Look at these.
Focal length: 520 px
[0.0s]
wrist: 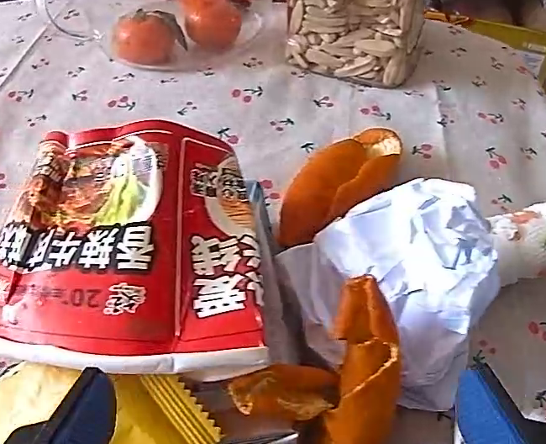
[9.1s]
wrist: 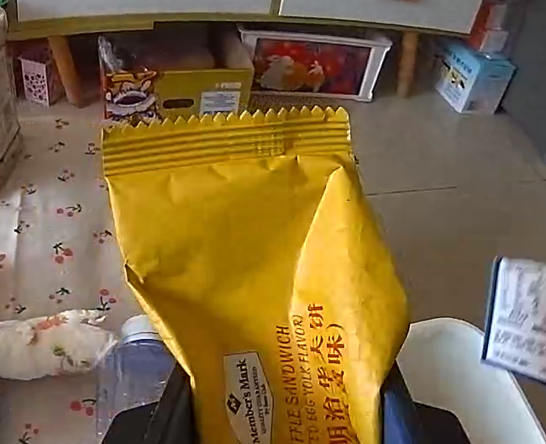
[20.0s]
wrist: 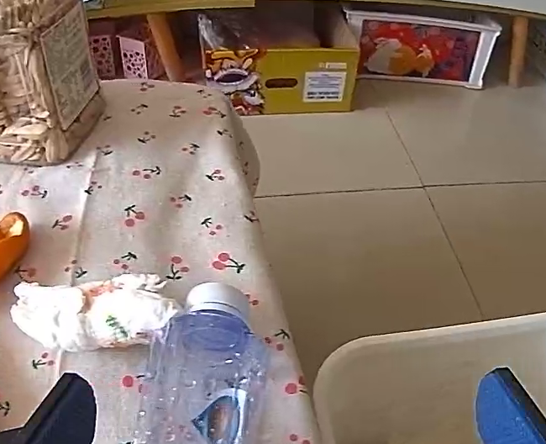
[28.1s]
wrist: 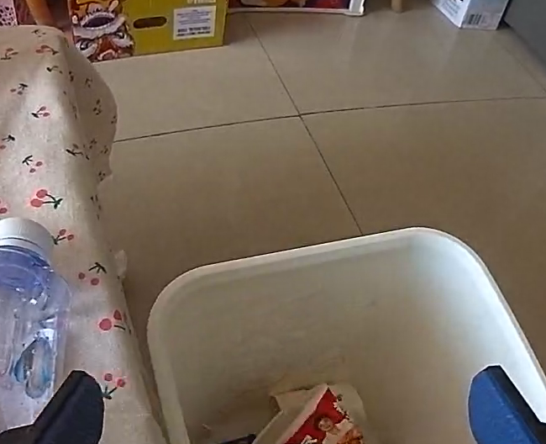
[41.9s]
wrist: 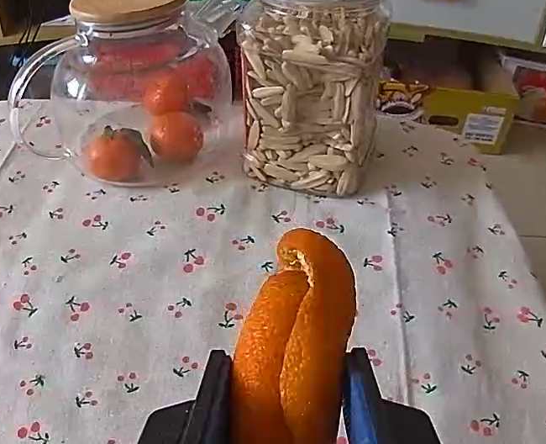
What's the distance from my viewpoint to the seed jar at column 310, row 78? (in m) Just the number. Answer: 0.311
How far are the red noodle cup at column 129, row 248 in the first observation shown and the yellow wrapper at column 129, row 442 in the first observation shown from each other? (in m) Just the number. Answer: 0.060
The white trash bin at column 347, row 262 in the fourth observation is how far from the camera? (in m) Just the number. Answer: 0.335
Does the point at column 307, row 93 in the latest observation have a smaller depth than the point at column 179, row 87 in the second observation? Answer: yes
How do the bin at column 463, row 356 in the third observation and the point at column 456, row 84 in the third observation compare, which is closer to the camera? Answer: bin at column 463, row 356 in the third observation
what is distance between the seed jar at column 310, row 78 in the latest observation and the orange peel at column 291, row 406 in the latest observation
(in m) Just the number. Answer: 0.246
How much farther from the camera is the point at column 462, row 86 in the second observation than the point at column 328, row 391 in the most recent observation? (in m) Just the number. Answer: 1.103
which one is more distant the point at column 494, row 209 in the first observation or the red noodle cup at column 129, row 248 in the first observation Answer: point at column 494, row 209 in the first observation
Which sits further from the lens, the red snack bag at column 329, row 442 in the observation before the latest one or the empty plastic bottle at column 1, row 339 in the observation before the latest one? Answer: red snack bag
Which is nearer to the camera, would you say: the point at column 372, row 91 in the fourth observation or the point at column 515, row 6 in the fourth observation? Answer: point at column 372, row 91 in the fourth observation
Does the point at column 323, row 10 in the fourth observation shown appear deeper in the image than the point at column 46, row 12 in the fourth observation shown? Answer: yes
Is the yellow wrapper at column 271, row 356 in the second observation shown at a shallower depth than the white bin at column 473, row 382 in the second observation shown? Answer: yes
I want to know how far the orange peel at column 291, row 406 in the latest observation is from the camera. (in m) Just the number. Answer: 0.101
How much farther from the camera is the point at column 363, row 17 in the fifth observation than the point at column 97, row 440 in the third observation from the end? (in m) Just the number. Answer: 0.074
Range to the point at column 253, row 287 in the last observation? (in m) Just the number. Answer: 0.304
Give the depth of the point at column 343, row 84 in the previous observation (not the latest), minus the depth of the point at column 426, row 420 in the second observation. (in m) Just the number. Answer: 0.798
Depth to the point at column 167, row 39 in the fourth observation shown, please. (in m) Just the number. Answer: 0.861
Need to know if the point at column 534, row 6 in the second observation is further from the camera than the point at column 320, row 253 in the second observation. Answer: yes
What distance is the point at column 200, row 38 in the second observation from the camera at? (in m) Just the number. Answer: 1.111
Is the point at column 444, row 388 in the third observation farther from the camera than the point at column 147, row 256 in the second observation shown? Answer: yes
